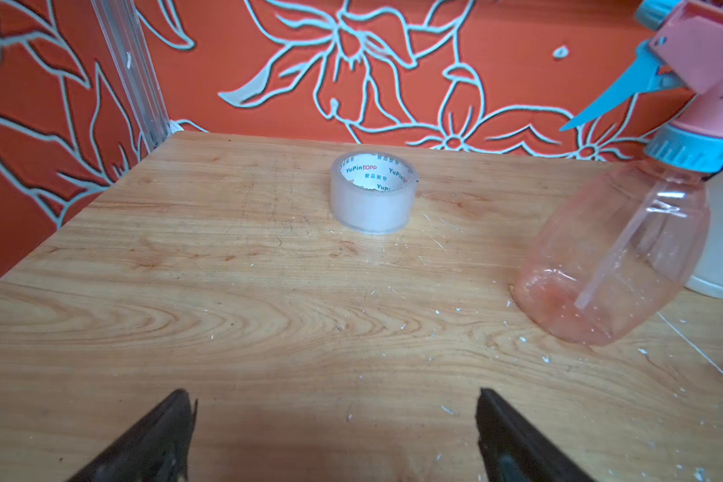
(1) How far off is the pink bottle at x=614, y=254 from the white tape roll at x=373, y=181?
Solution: 8.9 inches
